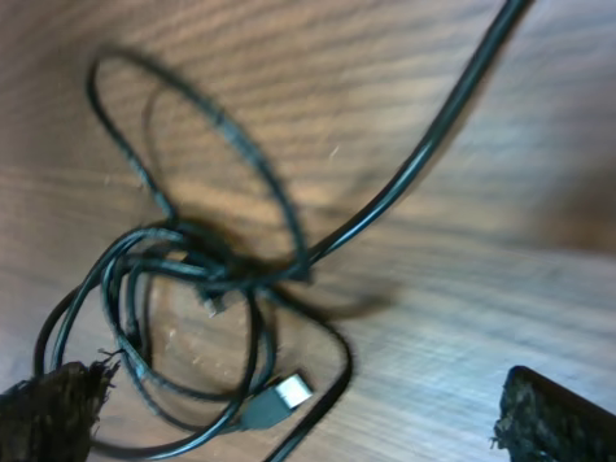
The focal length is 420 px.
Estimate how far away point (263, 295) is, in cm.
18.4
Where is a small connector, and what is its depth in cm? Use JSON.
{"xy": [269, 409], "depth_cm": 19.7}
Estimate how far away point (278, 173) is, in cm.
16.5
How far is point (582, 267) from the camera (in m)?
0.119
